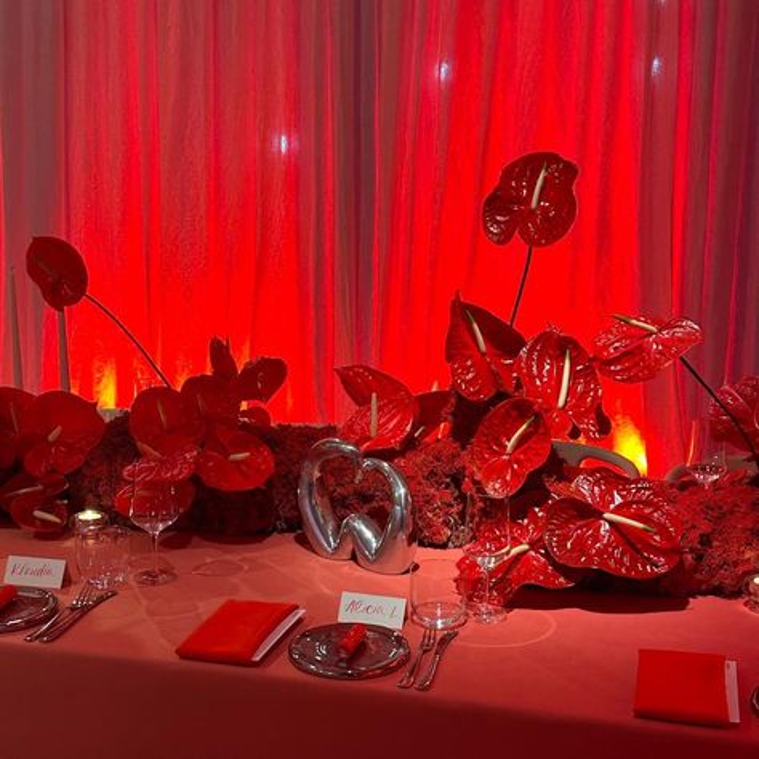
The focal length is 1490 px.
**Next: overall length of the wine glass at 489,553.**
Around 0.19 m.

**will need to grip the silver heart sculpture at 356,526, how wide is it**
Around 0.19 m.

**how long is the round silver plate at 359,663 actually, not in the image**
Around 0.17 m.

